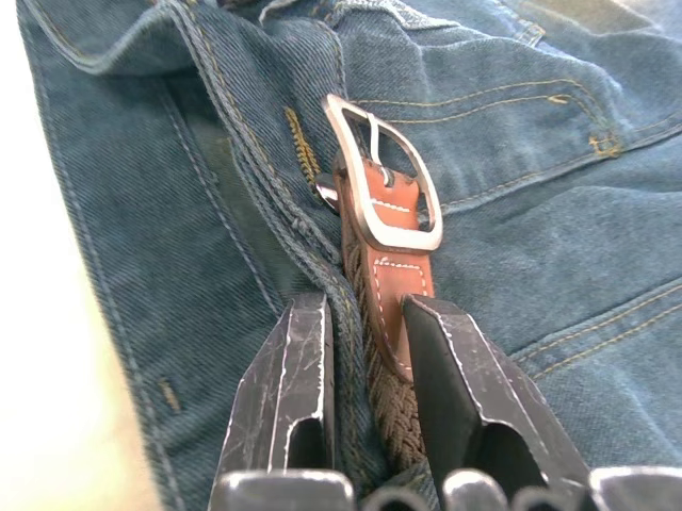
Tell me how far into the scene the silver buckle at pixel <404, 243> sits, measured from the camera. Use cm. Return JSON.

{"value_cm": 10.4}

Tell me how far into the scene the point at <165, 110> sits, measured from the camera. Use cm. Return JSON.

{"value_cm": 13.7}

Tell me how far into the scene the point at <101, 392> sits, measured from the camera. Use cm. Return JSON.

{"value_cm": 10.1}

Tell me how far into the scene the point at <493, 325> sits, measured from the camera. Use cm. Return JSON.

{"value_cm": 12.5}

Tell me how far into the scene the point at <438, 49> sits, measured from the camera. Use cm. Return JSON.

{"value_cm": 16.3}

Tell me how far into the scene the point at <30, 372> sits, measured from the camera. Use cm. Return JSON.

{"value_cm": 10.0}

